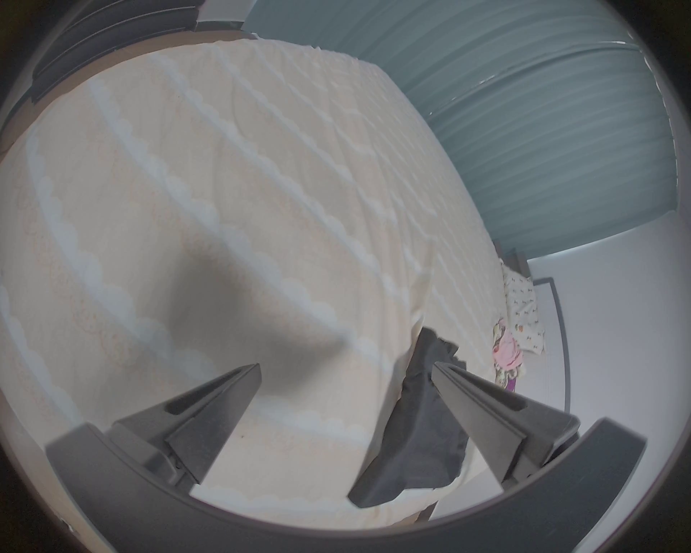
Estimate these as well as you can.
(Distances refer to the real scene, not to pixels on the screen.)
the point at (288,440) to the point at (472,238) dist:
31.0 inches
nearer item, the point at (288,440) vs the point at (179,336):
the point at (179,336)
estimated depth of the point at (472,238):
24.6 inches
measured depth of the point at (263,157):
5.6 inches
